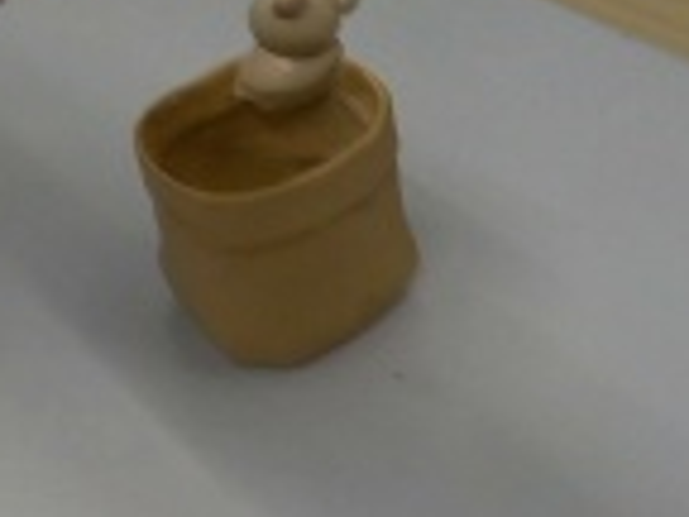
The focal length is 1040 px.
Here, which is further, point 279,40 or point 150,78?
point 150,78

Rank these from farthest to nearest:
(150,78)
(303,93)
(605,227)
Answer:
(150,78) > (605,227) > (303,93)

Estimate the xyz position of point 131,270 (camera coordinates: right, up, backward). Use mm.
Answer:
(-79, -4, -379)

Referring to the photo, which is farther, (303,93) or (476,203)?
(476,203)

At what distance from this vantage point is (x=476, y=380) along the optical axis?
0.338 meters

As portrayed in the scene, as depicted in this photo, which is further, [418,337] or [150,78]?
[150,78]

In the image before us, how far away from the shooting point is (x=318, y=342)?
0.336 meters

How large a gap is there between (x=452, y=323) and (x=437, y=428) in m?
0.044

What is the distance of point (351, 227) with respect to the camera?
1.028 feet

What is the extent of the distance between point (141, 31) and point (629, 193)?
232 millimetres

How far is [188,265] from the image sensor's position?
315 mm

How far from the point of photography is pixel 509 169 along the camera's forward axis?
40.8cm

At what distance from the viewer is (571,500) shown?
12.07 inches

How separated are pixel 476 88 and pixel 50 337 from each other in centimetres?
20.3

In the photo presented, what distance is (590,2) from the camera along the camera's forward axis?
1.716ft

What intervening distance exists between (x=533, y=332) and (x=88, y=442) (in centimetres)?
14.9

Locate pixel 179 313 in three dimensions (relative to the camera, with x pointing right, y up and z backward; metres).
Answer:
(-0.059, -0.019, -0.362)

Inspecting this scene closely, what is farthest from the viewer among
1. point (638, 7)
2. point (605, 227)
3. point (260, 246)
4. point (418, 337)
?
point (638, 7)

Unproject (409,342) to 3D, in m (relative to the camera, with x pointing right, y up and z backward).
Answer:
(0.020, -0.028, -0.350)

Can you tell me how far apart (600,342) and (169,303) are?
144 millimetres

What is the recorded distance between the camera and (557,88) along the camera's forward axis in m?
0.442

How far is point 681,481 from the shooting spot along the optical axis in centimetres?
31.0

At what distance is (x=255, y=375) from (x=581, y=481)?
10.6 cm
